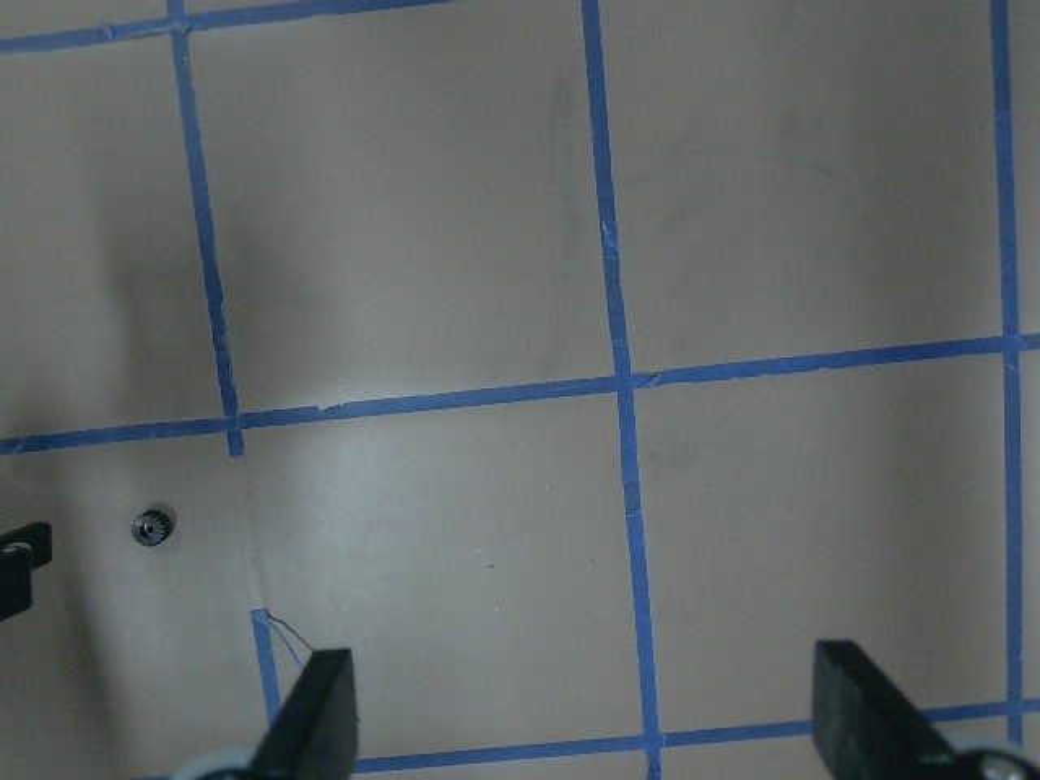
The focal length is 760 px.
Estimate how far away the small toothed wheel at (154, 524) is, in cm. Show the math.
Actual size ~ 2.5 cm
Edge pixels: (137, 542), (166, 513)
Size in pixels = sqrt((166 - 137)**2 + (542 - 513)**2) = 41 px
Distance from the camera = focal length * actual size / size in pixels = 760 * 2.5 / 41 = 46.3 cm
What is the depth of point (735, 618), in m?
0.49
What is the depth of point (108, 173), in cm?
45.5
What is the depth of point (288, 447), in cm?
47.6
